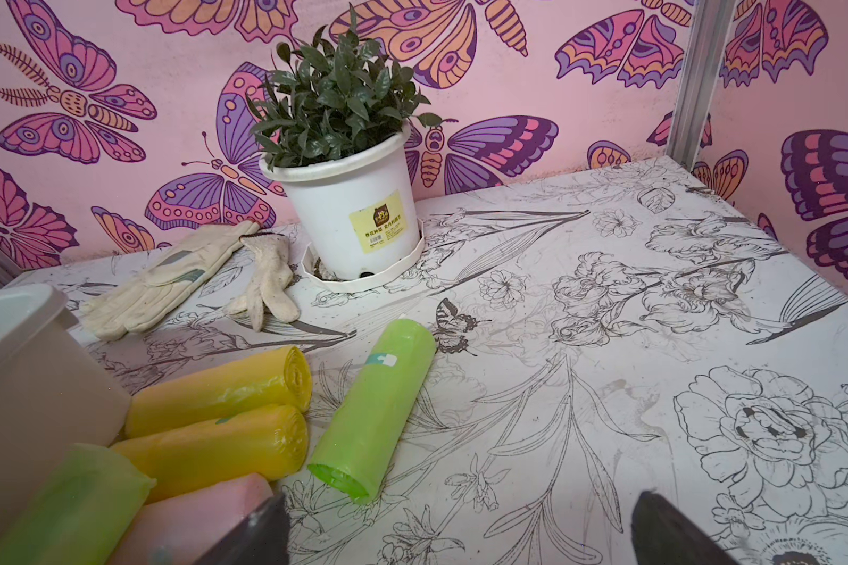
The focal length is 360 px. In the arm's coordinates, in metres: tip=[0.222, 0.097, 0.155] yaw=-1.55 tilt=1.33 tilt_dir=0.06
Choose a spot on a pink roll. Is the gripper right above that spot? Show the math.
Pink roll: pixel (177, 526)
Where the gripper would land: below the image
Offset right in the image ≈ -0.194 m
Offset up in the image ≈ 0.047 m
Image right, in the arm's axes = (cos(yaw), sin(yaw)) = (cos(-1.55), sin(-1.55)) = (0.021, -1.000)
Image up, in the arm's axes = (-sin(yaw), cos(yaw)) = (1.000, 0.021)
Move = offset right · image right + offset up · image up = -0.194 · (0.021, -1.000) + 0.047 · (1.000, 0.021) = (0.043, 0.195) m
Goal = tip + move = (0.222, 0.097) + (0.043, 0.195) = (0.265, 0.292) m
Length of the move = √(0.043² + 0.195²) = 0.200 m
Lined up (within 0.02 m)? 0.200 ≥ 0.02, so no
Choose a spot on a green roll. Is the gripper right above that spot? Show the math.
Green roll: pixel (355, 448)
Where the gripper would land: below the image
Offset right in the image ≈ -0.091 m
Offset up in the image ≈ 0.087 m
Image right, in the arm's axes = (cos(yaw), sin(yaw)) = (cos(-1.55), sin(-1.55)) = (0.021, -1.000)
Image up, in the arm's axes = (-sin(yaw), cos(yaw)) = (1.000, 0.021)
Move = offset right · image right + offset up · image up = -0.091 · (0.021, -1.000) + 0.087 · (1.000, 0.021) = (0.085, 0.093) m
Goal = tip + move = (0.222, 0.097) + (0.085, 0.093) = (0.307, 0.190) m
Length of the move = √(0.085² + 0.093²) = 0.126 m
Lined up (within 0.02 m)? 0.126 ≥ 0.02, so no
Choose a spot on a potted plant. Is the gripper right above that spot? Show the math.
Potted plant: pixel (330, 129)
Where the gripper would land: below the image
Offset right in the image ≈ -0.124 m
Offset up in the image ≈ 0.323 m
Image right, in the arm's axes = (cos(yaw), sin(yaw)) = (cos(-1.55), sin(-1.55)) = (0.021, -1.000)
Image up, in the arm's axes = (-sin(yaw), cos(yaw)) = (1.000, 0.021)
Move = offset right · image right + offset up · image up = -0.124 · (0.021, -1.000) + 0.323 · (1.000, 0.021) = (0.320, 0.131) m
Goal = tip + move = (0.222, 0.097) + (0.320, 0.131) = (0.542, 0.228) m
Length of the move = √(0.320² + 0.131²) = 0.346 m
Lined up (within 0.02 m)? 0.346 ≥ 0.02, so no
